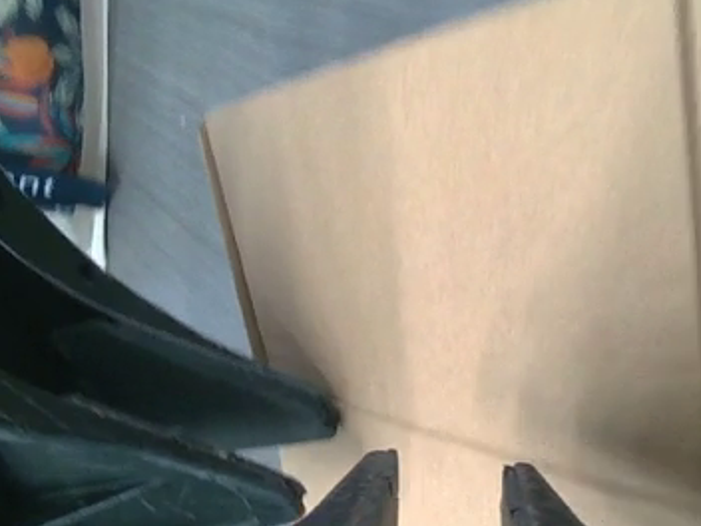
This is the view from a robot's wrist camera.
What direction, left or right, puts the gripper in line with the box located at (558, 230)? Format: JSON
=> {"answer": "right"}
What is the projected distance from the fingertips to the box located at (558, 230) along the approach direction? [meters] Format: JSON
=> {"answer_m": 0.033}
